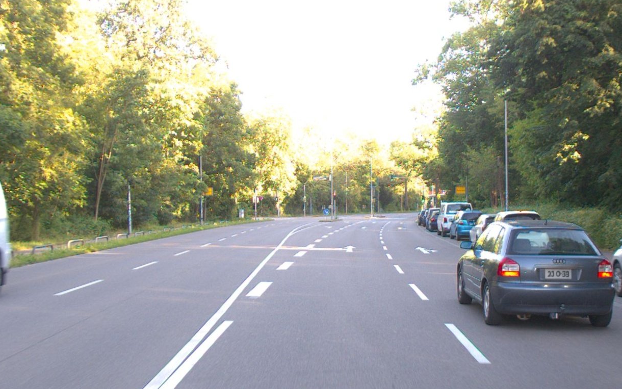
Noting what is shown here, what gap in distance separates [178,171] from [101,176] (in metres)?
22.3

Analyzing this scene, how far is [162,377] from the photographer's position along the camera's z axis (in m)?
7.38

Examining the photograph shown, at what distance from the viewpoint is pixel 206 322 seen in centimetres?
1088

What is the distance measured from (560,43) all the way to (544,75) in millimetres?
1403

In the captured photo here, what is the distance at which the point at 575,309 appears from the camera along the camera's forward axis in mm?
9944

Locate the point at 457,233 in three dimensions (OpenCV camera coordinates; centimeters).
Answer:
(781, 201, 4375)

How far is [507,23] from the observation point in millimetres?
30788

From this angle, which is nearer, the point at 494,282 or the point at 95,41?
the point at 494,282

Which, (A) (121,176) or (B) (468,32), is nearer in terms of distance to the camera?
(A) (121,176)

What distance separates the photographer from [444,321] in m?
11.3

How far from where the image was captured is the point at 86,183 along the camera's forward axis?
44171 mm

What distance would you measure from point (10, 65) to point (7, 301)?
16566 mm

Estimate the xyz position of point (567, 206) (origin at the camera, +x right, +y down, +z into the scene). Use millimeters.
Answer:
(12388, 529, 39290)

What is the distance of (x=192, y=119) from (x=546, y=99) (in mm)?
46994

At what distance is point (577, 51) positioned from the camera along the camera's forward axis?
27.8 meters

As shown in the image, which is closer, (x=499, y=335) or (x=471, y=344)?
(x=471, y=344)

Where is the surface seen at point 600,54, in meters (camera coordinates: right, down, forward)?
(10.52, -4.87, 29.59)

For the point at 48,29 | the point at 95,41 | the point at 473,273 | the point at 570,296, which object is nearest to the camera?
the point at 570,296

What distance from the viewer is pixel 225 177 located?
79.9m

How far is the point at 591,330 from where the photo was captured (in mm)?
10478

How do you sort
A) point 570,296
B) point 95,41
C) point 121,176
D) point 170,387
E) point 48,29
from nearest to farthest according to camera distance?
point 170,387 → point 570,296 → point 48,29 → point 121,176 → point 95,41

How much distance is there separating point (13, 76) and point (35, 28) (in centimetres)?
318

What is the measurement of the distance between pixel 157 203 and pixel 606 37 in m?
43.9
